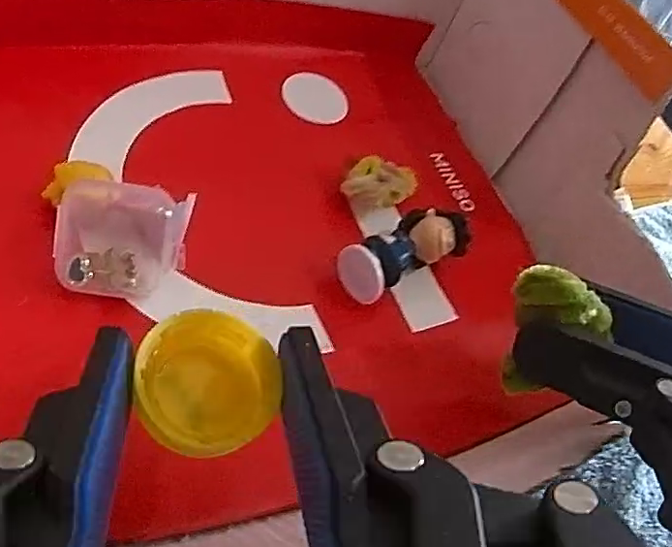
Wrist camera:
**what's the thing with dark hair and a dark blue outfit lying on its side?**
it's a small toy figurine.

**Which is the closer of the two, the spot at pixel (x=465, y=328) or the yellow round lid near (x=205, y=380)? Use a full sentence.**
Measured from the camera, the closer of the spot at pixel (x=465, y=328) and the yellow round lid near (x=205, y=380) is the yellow round lid near (x=205, y=380).

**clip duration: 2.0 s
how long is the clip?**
the clip is 2.0 s long.

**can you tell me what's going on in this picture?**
black gripper jaws hold a round yellow object over a red surface with white shapes, where a toy figurine, a small clear pinkish box and some other small items are lying, while another gripper on the right holds something green.

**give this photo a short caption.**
two grippers at work over a red miniso box with small objects inside.

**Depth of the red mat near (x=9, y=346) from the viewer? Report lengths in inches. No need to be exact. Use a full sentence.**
From the viewpoint of this photo, the red mat near (x=9, y=346) is 6 in away.

